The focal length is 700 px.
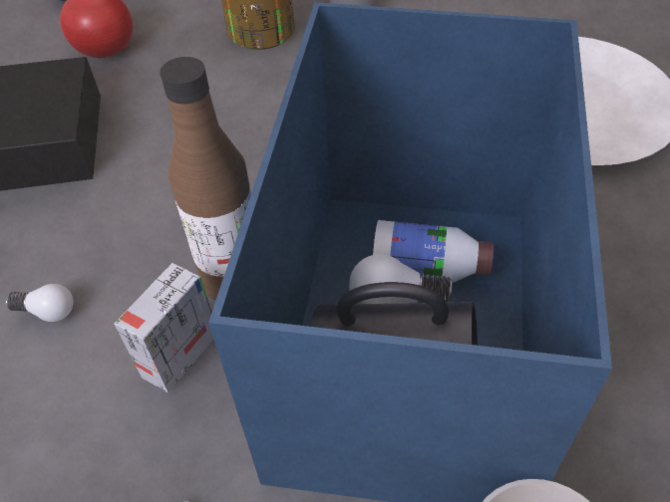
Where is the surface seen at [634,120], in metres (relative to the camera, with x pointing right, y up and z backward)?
(0.335, 0.146, -0.765)

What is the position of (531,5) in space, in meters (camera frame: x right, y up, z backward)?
(0.264, 0.330, -0.925)

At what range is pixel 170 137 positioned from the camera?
0.779 meters

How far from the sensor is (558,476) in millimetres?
519

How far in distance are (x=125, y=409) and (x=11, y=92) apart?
38.7 cm

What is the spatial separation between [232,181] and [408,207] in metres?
0.224

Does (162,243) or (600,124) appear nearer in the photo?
(162,243)

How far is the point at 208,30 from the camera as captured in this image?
2.985ft

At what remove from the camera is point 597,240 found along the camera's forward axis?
1.247ft

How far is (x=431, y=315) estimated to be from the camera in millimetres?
480

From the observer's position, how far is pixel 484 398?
1.219 feet

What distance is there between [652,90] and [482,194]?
285mm

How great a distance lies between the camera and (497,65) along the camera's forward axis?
1.812 feet

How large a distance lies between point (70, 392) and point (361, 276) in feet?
0.856

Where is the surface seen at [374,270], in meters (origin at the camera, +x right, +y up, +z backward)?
(0.030, -0.015, -0.536)

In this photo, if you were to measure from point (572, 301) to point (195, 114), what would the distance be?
0.916ft

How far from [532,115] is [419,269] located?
16.3cm

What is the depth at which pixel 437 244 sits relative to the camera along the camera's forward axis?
601mm

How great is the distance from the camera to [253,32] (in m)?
0.854
